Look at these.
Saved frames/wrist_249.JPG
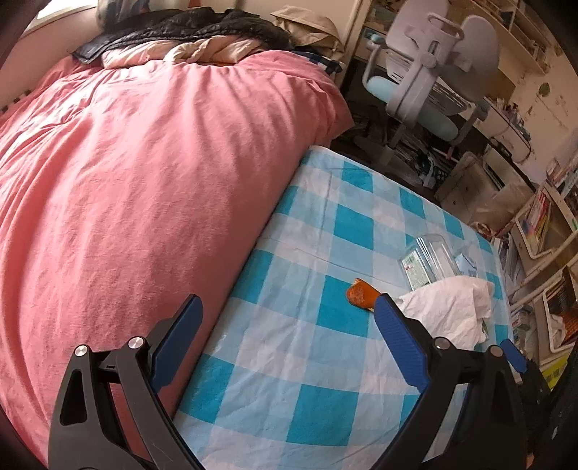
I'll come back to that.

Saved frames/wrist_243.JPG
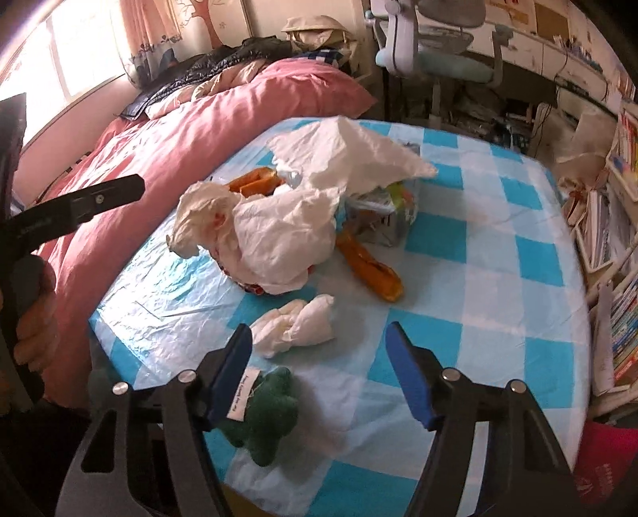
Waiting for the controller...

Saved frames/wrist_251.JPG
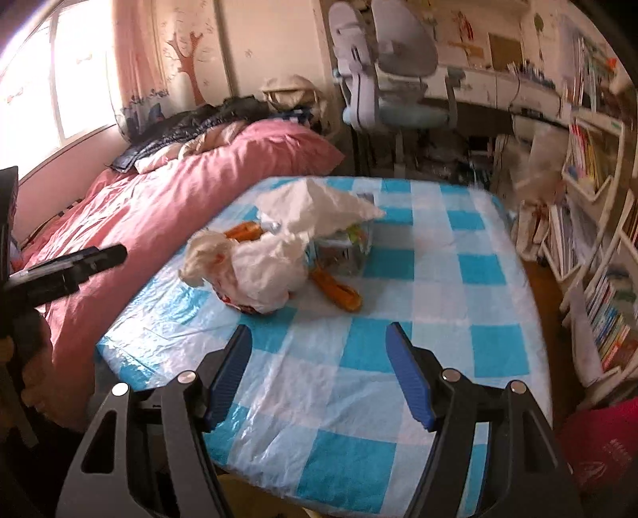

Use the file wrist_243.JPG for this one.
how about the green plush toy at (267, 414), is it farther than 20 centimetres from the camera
no
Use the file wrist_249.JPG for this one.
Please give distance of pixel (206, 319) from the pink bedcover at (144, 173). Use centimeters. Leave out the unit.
14.7
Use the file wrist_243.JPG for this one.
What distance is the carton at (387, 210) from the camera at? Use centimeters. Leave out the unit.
17.4
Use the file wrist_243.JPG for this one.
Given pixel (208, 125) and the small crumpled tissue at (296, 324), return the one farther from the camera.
pixel (208, 125)
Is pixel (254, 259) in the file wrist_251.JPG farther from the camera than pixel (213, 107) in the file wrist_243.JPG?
no
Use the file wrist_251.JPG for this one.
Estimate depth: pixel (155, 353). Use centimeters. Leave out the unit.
21.1
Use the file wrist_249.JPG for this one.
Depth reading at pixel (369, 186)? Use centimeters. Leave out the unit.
33.8
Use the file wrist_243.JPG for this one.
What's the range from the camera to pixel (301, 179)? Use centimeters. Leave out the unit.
19.1
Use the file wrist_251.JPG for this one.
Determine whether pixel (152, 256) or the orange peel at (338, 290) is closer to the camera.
orange peel at (338, 290)
